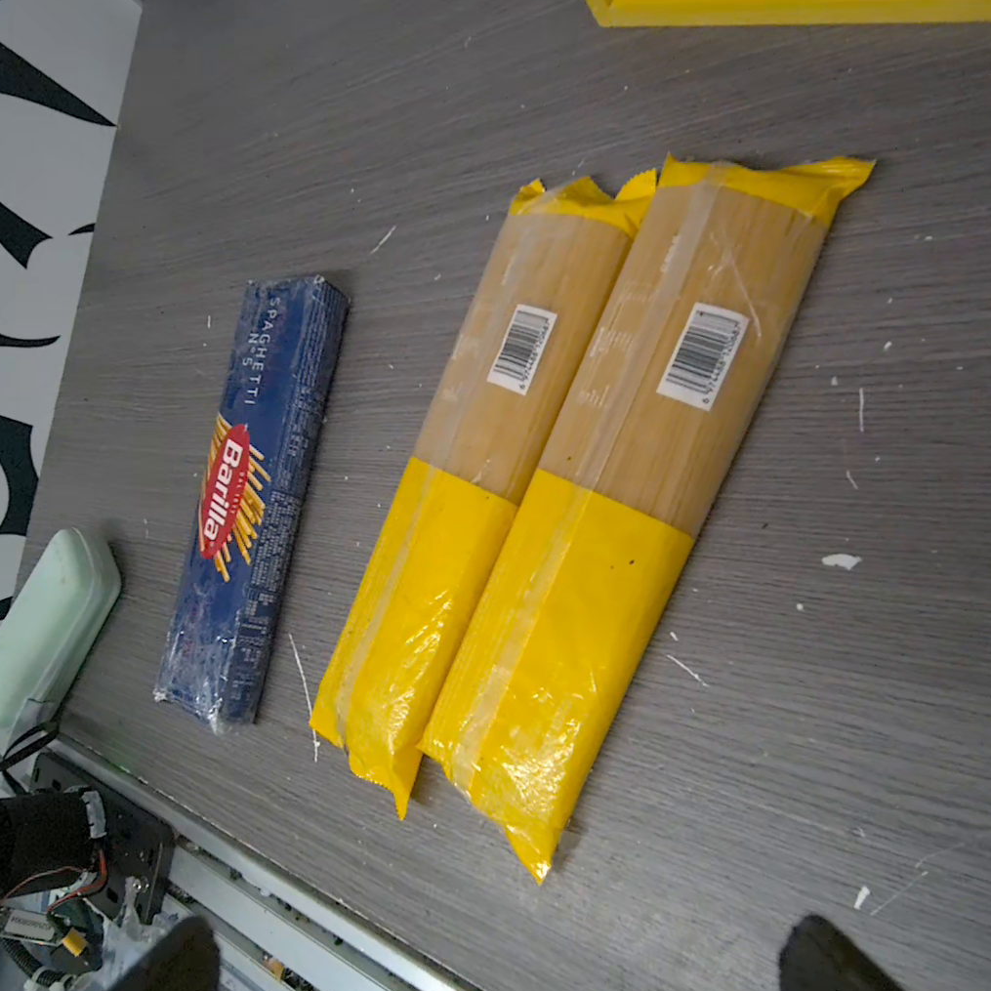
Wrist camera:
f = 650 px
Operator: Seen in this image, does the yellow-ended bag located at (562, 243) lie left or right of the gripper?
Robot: right
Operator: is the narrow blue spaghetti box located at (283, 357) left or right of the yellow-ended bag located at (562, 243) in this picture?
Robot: left
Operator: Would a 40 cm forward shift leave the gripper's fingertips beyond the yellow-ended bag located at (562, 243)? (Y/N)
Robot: Y
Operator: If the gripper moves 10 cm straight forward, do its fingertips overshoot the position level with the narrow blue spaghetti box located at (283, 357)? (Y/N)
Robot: N
